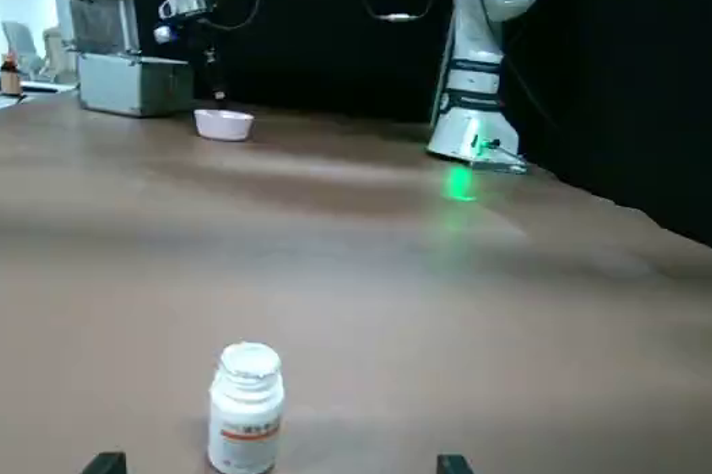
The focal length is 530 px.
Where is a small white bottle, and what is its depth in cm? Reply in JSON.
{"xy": [248, 381], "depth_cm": 22.8}
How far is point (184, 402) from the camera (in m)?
0.29
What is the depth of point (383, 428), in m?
0.29
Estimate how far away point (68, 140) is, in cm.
87.5
